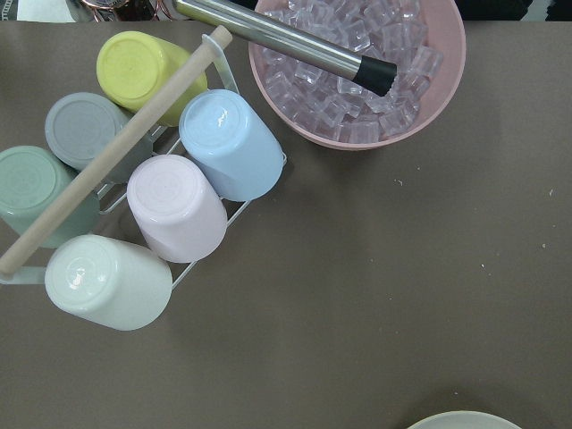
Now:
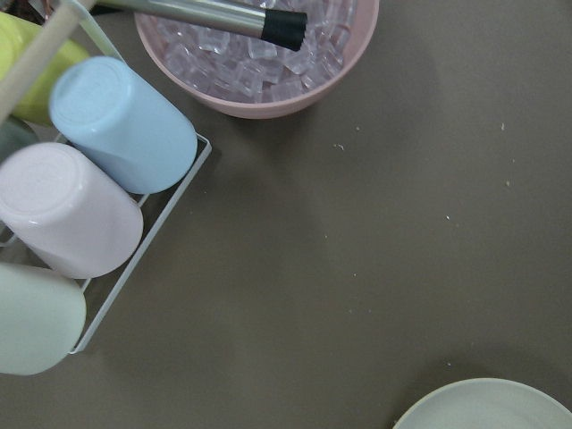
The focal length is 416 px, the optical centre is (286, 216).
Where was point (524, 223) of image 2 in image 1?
[550, 283]
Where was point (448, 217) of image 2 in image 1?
[483, 265]
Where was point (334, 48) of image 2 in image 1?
[413, 95]
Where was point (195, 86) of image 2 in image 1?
[284, 108]
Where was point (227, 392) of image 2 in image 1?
[262, 374]
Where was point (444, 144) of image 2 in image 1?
[494, 197]
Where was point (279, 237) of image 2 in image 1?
[330, 251]
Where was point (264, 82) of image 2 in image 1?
[345, 115]
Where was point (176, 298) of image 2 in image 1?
[234, 286]
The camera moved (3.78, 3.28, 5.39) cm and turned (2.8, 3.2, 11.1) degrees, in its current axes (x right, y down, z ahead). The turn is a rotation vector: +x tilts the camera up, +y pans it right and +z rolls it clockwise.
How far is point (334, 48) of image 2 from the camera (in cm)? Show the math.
In image 1: (413, 95)
Lens distortion: small
Corrected for the turn = (413, 95) rotated by (-2.8, -3.2, -11.1) degrees = (364, 99)
Disparity in y = 99 - 48 = 51 px
Pixels from centre = 99 - 216 = -117 px
Depth = (focal length * move down - pixels from centre * move ahead) / disparity = (416 * 3.28 - (-117) * 5.39) / 51 = (1364.48 - (-630.63)) / 51 = 1995.11 / 51 = 39.1 cm
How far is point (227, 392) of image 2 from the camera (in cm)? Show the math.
In image 1: (262, 374)
Lens distortion: small
Corrected for the turn = (262, 374) rotated by (-2.8, -3.2, -11.1) degrees = (272, 402)
Disparity in x = 272 - 227 = 45 px
Pixels from centre = 272 - 286 = -14 px
Depth = (focal length * move right - pixels from centre * move ahead) / disparity = (416 * 3.78 - (-14) * 5.39) / 45 = (1572.48 - (-75.46)) / 45 = 1647.94 / 45 = 36.6 cm
